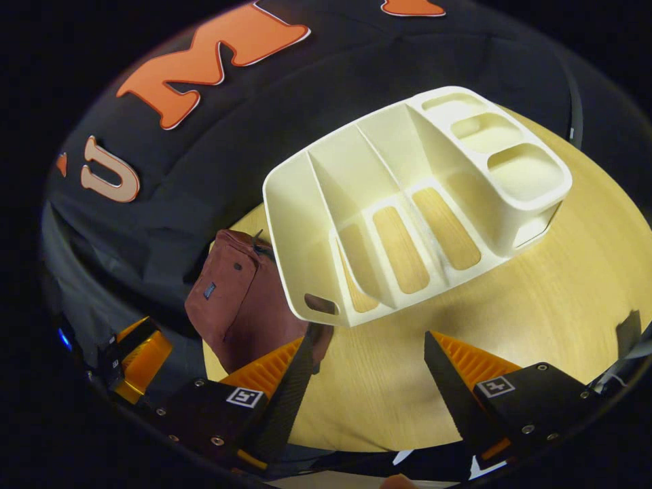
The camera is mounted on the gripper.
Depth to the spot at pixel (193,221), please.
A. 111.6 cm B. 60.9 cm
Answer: B
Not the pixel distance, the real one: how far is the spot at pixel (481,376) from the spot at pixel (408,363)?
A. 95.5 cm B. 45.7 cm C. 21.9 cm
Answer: C
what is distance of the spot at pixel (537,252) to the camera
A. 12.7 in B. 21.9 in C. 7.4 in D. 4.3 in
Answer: C
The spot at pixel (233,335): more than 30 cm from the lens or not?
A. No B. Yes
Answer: B
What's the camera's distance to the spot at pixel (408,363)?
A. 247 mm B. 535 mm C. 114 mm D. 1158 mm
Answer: A
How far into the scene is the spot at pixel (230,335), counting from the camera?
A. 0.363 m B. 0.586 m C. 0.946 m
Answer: A
